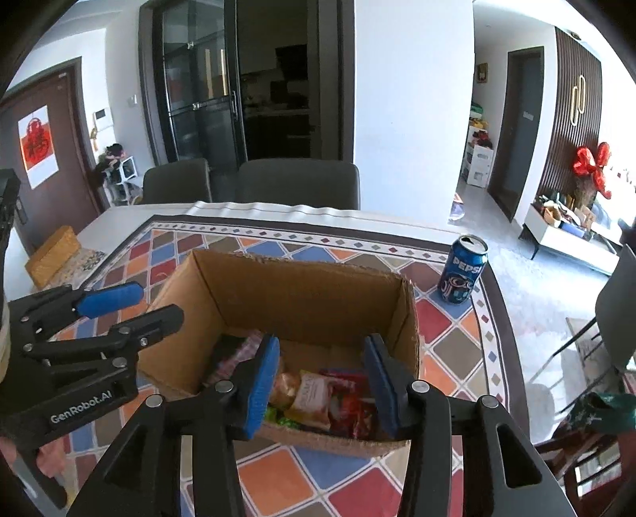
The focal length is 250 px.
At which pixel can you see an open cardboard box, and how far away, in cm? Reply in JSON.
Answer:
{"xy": [309, 294], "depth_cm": 25.1}

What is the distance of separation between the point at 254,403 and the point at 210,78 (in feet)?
5.967

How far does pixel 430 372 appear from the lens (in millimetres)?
289

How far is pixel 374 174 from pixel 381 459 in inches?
51.25

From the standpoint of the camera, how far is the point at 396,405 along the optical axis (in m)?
0.072

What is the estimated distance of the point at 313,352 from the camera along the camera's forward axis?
1.022 feet

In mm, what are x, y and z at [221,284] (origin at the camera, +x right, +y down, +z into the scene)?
(-118, 12, 272)

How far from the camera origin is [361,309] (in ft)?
0.818

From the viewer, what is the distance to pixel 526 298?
4.237 ft

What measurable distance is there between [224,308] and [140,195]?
1.931 meters

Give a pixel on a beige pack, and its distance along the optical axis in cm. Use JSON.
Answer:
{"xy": [312, 397], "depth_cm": 23.1}

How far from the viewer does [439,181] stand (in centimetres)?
118.0

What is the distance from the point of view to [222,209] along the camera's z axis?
25.53 inches

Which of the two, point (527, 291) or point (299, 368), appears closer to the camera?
point (299, 368)

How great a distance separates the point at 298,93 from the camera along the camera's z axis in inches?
102.81

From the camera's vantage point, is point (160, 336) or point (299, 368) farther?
point (299, 368)

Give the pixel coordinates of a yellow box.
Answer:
(53,256)

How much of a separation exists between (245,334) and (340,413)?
170 mm

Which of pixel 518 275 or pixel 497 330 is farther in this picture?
pixel 518 275

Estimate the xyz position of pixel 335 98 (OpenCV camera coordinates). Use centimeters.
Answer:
(7.8, -99.1, 113.0)

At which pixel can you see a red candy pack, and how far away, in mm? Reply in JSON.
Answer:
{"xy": [353, 405], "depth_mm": 239}

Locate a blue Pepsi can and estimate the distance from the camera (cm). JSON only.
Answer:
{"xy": [463, 268], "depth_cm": 32.3}
